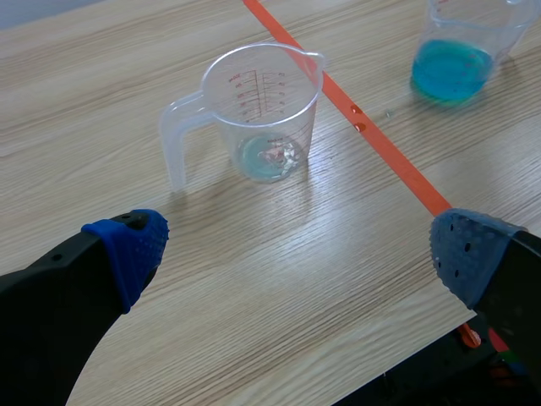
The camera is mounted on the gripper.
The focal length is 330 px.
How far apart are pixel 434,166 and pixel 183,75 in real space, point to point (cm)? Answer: 29.6cm.
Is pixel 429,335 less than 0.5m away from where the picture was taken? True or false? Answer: True.
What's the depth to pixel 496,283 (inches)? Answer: 3.3in.
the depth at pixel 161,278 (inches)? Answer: 10.5in.
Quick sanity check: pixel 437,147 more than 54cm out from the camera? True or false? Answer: False.
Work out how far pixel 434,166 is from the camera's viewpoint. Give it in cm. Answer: 30.8cm.
